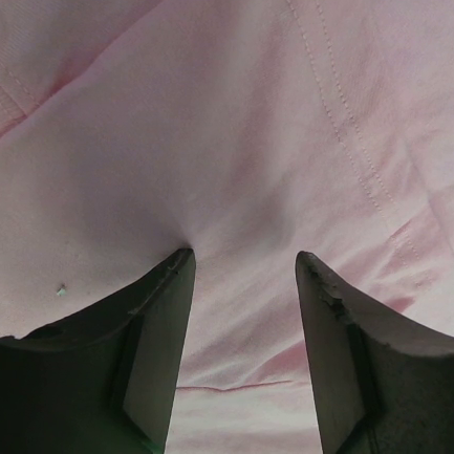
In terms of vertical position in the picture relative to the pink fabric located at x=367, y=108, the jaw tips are further down.
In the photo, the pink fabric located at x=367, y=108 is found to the right of the gripper.
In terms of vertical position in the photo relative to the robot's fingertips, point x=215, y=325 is further down.
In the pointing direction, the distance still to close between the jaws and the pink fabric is 0.038 m.
